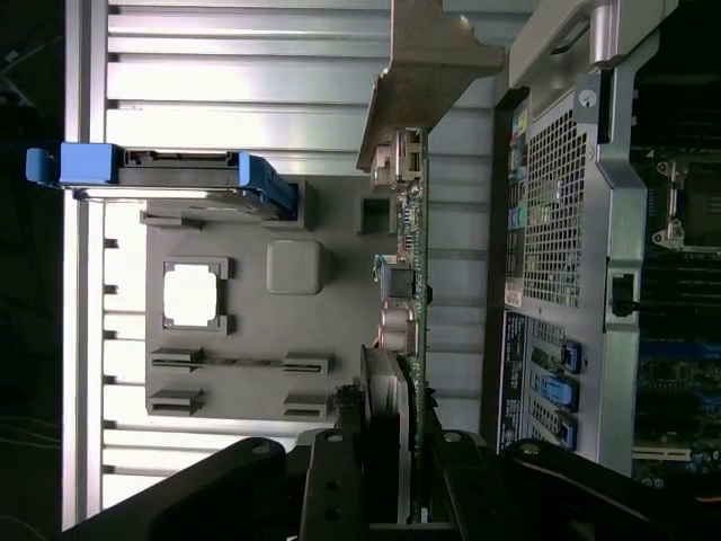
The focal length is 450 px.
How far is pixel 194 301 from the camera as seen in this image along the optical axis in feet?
1.183

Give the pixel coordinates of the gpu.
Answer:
(418, 224)

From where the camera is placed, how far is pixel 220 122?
379 mm

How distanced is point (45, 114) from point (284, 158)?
125.5 centimetres

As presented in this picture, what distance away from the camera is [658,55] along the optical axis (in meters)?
0.303

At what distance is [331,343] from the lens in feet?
1.227

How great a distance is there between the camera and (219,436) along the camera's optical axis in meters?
0.387

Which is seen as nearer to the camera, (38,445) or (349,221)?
(349,221)

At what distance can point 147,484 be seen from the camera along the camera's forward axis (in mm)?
392

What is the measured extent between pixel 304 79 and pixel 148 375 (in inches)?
11.23

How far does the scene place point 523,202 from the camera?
0.324 meters

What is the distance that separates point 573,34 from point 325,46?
192mm

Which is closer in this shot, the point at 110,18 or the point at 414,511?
the point at 414,511

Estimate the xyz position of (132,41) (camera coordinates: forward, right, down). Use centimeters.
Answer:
(38.0, -19.6, -20.3)

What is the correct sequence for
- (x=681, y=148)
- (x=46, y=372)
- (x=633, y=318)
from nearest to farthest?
(x=633, y=318)
(x=681, y=148)
(x=46, y=372)

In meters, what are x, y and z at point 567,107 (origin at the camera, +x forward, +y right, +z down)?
(0.254, 0.120, -0.097)

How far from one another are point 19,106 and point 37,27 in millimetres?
226

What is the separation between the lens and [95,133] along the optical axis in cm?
38.1
